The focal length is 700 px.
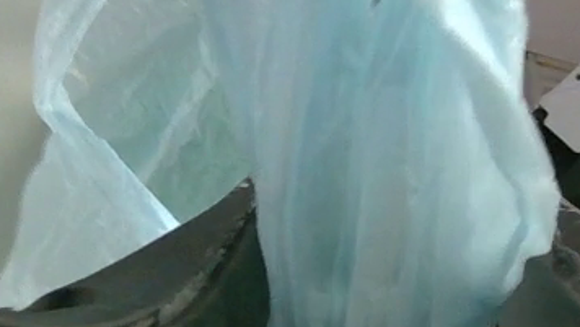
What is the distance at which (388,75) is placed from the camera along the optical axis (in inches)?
3.98

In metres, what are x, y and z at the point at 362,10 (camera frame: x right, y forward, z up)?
(0.010, 0.098, 0.022)

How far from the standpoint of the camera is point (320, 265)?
0.12 m

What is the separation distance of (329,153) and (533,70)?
74.3 cm

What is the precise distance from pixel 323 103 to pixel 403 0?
0.068 feet

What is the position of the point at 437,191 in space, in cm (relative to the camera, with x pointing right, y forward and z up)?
(2.3, 10.6, -0.4)

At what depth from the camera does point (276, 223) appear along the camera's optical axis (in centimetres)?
11.8

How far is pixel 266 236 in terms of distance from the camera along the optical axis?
0.11 m

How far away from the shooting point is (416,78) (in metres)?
0.10

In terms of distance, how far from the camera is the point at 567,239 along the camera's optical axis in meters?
0.09

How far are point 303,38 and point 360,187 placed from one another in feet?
0.08

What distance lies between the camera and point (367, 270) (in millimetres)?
116

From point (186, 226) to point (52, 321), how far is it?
0.04m

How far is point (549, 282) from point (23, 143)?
57.5 cm

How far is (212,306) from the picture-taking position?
0.280 feet

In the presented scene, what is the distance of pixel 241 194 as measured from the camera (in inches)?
4.75

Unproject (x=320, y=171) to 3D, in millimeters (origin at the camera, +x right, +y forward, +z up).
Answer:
(5, 112, -1)
